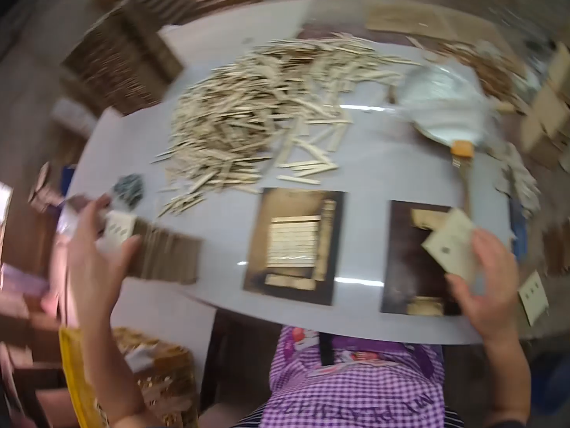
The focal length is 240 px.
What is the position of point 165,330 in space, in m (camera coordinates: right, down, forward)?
(-0.420, 0.395, 0.681)

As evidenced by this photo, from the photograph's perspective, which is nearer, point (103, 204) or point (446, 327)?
point (446, 327)

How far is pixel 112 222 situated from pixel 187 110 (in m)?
0.406

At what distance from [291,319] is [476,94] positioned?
58.5 centimetres

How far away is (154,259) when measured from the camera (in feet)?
1.108

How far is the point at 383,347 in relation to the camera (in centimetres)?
37.0

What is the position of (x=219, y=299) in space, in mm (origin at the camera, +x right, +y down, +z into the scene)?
(-122, 156, 408)

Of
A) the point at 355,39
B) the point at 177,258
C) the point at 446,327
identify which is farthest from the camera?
the point at 355,39

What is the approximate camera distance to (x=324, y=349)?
37.6cm

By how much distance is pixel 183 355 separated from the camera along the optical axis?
59.2 centimetres

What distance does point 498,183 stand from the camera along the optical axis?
0.336 metres

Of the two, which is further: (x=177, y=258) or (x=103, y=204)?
(x=103, y=204)

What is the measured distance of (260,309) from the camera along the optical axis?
386mm

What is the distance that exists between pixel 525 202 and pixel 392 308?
1.165ft

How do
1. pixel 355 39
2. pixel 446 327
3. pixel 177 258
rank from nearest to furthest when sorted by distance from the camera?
pixel 446 327, pixel 177 258, pixel 355 39

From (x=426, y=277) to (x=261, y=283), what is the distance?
0.275 metres

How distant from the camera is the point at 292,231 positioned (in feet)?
1.350

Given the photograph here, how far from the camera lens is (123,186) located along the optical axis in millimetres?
578

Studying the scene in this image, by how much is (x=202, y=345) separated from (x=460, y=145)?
0.828m

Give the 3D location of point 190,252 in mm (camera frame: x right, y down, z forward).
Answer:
(-176, 71, 419)

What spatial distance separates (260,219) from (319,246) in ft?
0.389

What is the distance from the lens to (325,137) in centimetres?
46.0
